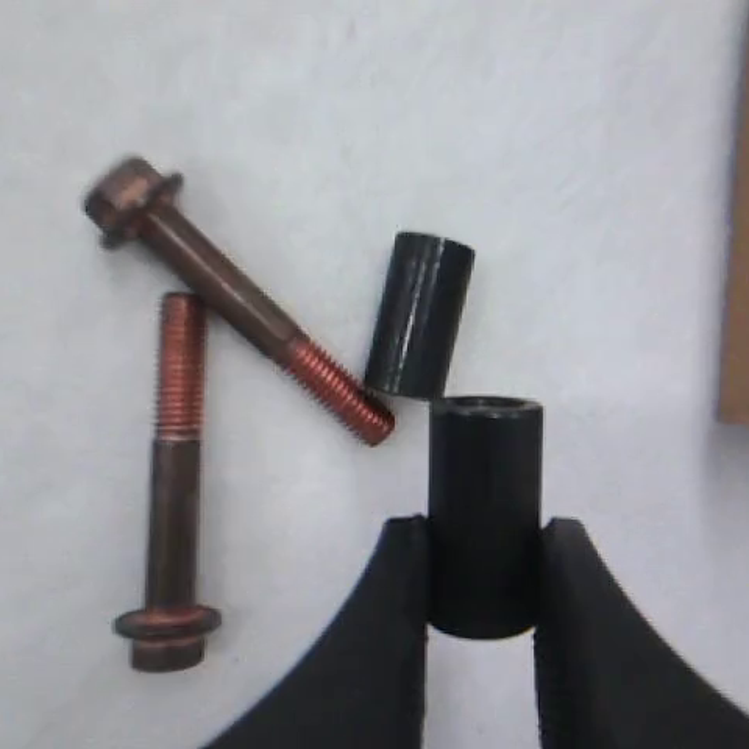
**Guess the length of the loose sleeve at <420, 314>.
A) 2.5 inches B) 1.3 inches**
B)

**In the real world, how wide is the loose sleeve at <420, 314>?**
0.7 inches

**Identify whichever of the loose sleeve at <420, 314> and the black sleeve at <484, 498> lies farther from the camera.
A) the black sleeve B) the loose sleeve**
B)

**distance the white cloth at <595, 186> and the loose sleeve at <420, 314>
A) 2.2 inches B) 1.2 inches C) 0.6 inches D) 0.3 inches**
A)

